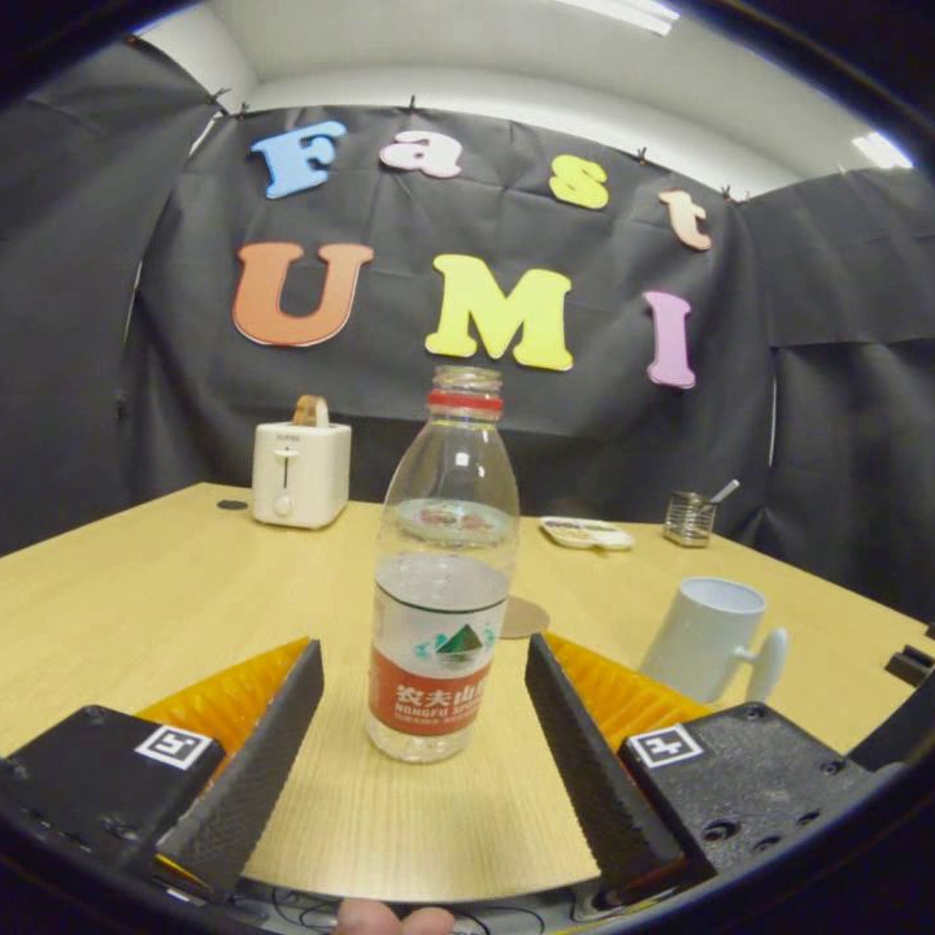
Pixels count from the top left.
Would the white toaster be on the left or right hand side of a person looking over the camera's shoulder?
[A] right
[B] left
B

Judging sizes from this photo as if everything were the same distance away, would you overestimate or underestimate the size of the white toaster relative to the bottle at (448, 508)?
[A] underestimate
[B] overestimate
A

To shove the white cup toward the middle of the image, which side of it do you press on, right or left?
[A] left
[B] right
B

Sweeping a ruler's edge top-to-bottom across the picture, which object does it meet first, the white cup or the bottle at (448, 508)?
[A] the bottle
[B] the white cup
A

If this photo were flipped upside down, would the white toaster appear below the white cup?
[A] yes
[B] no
A

